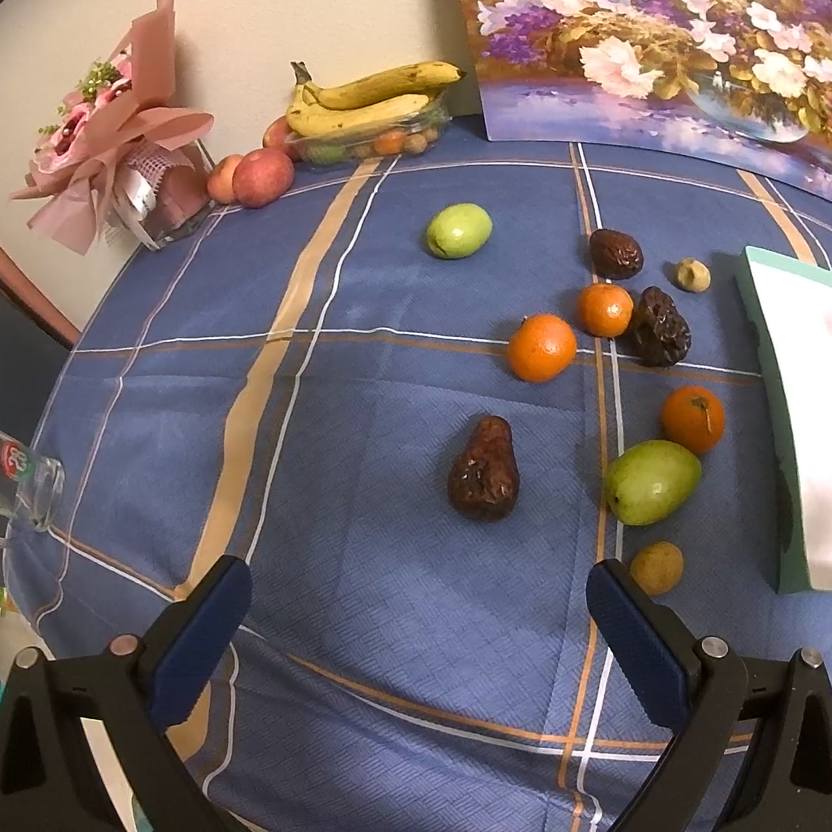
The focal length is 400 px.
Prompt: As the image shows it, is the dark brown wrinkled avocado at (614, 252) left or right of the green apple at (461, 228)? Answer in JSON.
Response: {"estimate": "right"}

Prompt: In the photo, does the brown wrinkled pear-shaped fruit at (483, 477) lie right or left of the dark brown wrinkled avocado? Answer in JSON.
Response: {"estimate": "left"}

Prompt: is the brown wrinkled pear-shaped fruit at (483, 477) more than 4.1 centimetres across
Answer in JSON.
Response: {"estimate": false}

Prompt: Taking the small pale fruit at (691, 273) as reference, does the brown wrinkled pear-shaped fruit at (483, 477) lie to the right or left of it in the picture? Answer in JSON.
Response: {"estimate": "left"}

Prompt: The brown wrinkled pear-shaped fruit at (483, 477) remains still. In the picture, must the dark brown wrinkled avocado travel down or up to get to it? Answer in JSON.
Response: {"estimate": "down"}

